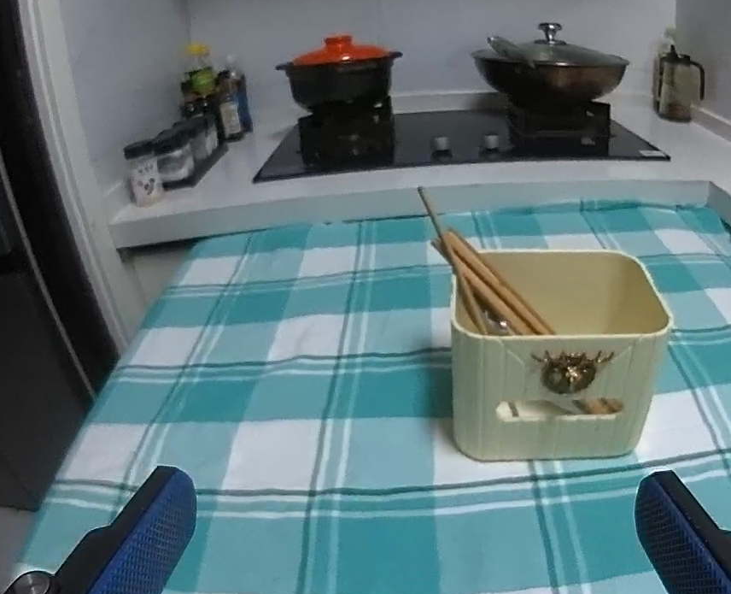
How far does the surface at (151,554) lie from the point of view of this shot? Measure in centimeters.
8.8 cm

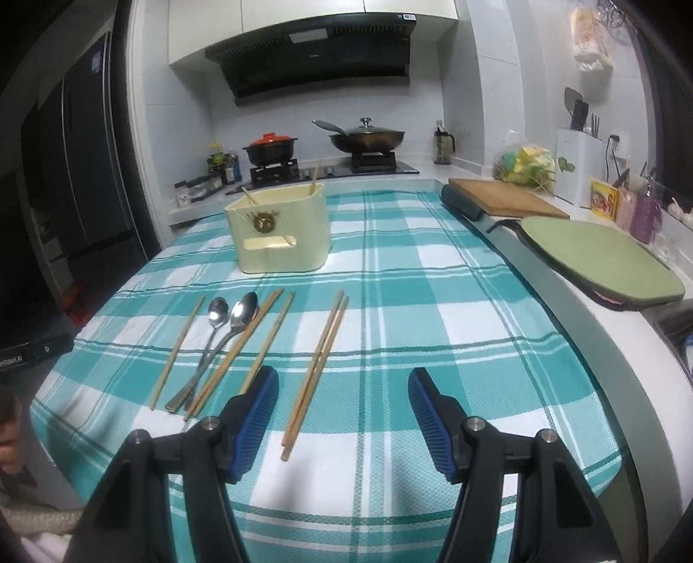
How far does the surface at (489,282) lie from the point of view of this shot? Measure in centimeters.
35.5 cm

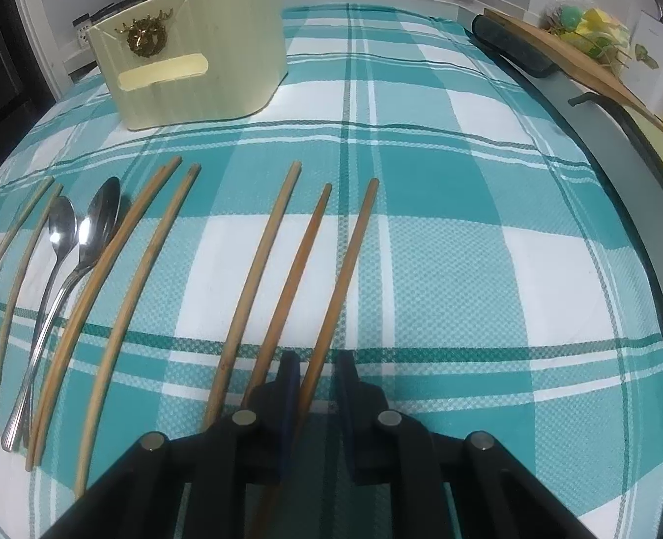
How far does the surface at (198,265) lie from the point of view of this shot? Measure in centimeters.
14.8 cm

